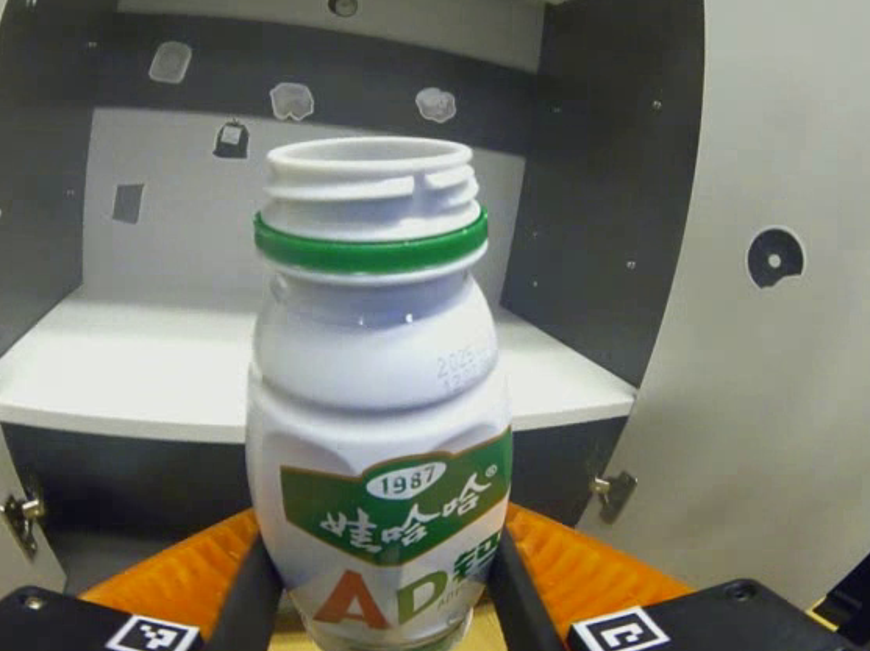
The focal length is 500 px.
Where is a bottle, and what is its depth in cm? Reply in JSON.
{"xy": [377, 384], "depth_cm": 6.8}
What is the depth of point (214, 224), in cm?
49.6
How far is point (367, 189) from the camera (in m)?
0.063
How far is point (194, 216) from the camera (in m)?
0.487
